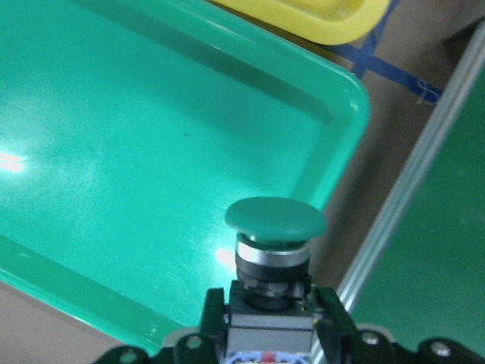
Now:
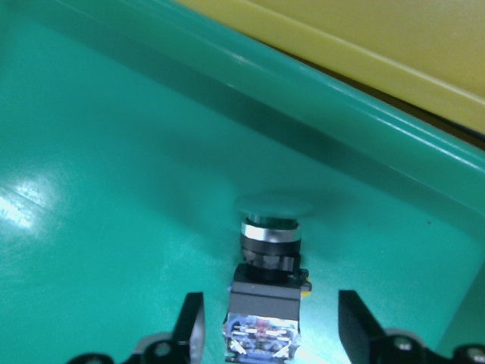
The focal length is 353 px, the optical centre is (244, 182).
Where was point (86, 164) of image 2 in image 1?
[36, 71]
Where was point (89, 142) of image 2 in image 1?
[38, 54]
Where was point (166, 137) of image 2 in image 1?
[92, 48]
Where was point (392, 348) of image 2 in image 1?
on the gripper
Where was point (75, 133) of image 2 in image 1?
[27, 48]
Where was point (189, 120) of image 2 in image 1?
[108, 35]
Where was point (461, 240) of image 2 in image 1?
[304, 118]
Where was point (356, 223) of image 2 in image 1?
[231, 108]
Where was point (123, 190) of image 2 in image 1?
[65, 90]
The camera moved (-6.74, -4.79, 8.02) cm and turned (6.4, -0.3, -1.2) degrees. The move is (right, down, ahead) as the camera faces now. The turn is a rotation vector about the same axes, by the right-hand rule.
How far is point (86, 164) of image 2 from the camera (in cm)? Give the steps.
In image 1: (36, 71)
Lens distortion: small
With the camera's turn undone = (36, 71) rotated by (-6.4, 0.3, 1.2) degrees = (46, 109)
Shift in y = 109 - 164 = -55 px
Pixels from centre = 109 - 182 = -73 px
Depth = (focal length * move down - pixels from centre * move ahead) / shift = (353 * (-4.79) - (-73) * 8.02) / (-55) = (-1690.87 - (-585.46)) / (-55) = -1105.41 / (-55) = 20.1 cm
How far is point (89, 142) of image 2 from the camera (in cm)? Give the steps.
In image 1: (38, 54)
Lens distortion: small
With the camera's turn undone = (38, 54) rotated by (-6.4, 0.3, 1.2) degrees = (50, 93)
Shift in y = 93 - 142 = -49 px
Pixels from centre = 93 - 182 = -89 px
Depth = (focal length * move down - pixels from centre * move ahead) / shift = (353 * (-4.79) - (-89) * 8.02) / (-49) = (-1690.87 - (-713.78)) / (-49) = -977.09 / (-49) = 19.9 cm
